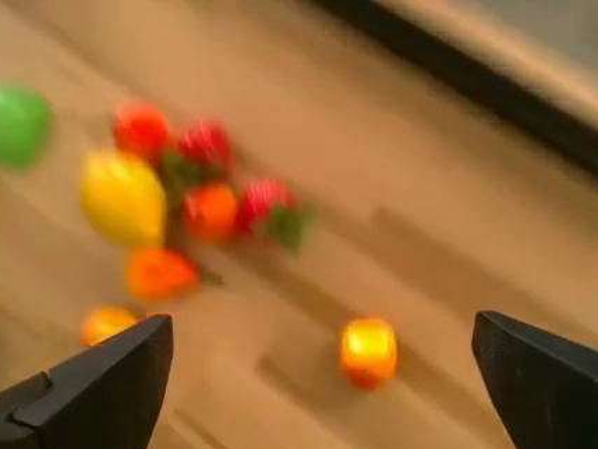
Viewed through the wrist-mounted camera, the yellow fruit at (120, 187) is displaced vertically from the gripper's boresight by 0.6 cm up.
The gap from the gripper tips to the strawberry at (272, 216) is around 11.8 cm.
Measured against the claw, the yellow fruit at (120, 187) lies left.
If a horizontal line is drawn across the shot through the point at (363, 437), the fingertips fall above it.
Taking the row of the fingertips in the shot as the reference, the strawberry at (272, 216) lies above it.
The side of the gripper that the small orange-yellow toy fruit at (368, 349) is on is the right.
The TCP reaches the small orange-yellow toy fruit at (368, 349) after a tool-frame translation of 2.7 cm right, 6.4 cm down and 9.0 cm forward.
